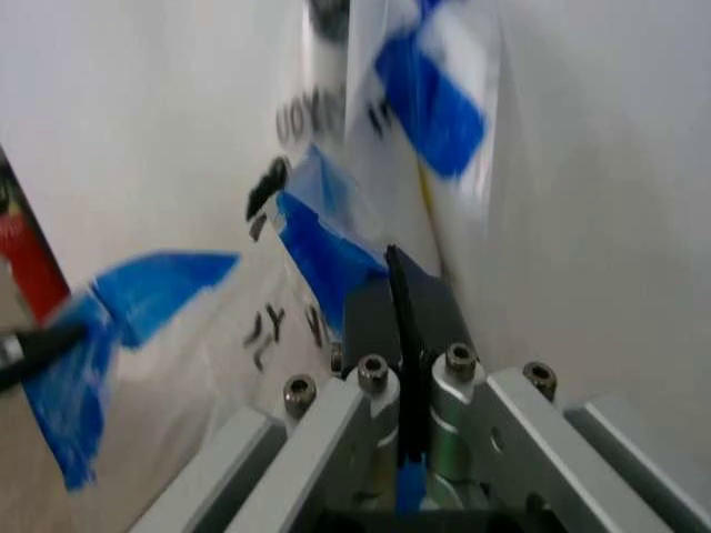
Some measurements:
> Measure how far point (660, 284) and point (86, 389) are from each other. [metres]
Roughly 0.481 m.
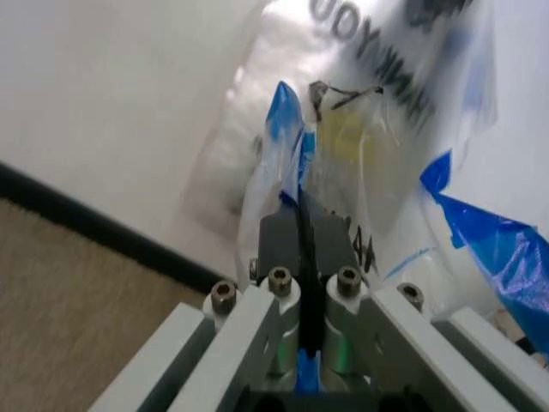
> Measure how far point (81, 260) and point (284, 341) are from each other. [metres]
Roughly 0.477 m.
